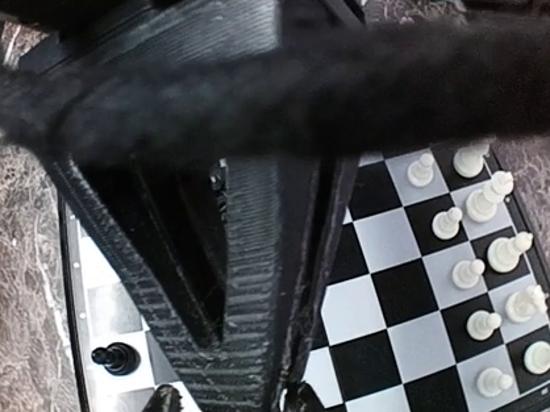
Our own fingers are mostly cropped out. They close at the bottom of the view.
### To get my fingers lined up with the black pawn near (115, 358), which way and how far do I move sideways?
6.1 cm left, roughly.

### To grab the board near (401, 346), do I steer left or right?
Going by the photo, right.

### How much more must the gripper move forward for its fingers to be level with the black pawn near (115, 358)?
About 9.1 cm, forward only.

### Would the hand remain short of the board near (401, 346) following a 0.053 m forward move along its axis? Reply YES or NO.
YES

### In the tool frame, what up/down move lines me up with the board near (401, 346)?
The gripper should go 8.7 cm down.

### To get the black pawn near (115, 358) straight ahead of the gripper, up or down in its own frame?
Shift down.

